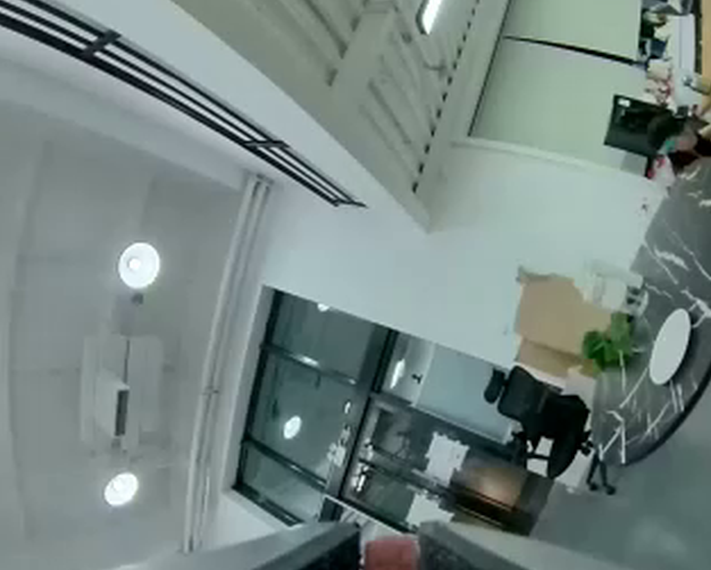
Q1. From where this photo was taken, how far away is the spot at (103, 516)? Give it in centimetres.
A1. 389.0 cm

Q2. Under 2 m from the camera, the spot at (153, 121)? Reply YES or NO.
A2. NO

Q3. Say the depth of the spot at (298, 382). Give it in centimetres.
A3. 496.3 cm

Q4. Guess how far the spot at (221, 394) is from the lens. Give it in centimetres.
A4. 496.4 cm

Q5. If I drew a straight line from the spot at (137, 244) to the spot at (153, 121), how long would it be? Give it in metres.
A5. 1.384 m

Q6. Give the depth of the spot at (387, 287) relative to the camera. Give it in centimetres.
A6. 415.5 cm

